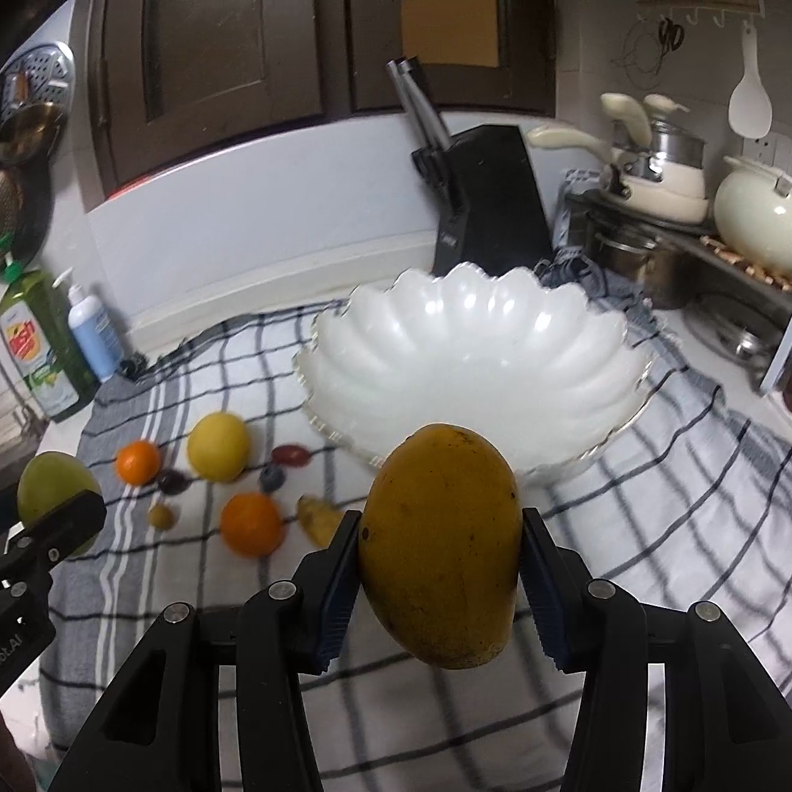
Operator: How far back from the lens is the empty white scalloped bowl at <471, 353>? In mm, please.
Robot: 381 mm, roughly.
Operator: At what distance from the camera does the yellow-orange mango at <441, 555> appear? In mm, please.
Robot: 91 mm or so.
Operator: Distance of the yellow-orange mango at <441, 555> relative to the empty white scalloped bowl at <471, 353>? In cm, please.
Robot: They're about 30.9 cm apart.
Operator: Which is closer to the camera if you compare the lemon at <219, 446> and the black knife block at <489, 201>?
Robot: That's the lemon.
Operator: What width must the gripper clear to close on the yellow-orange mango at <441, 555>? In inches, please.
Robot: About 1.8 in.
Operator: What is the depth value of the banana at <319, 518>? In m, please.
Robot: Approximately 0.228 m.
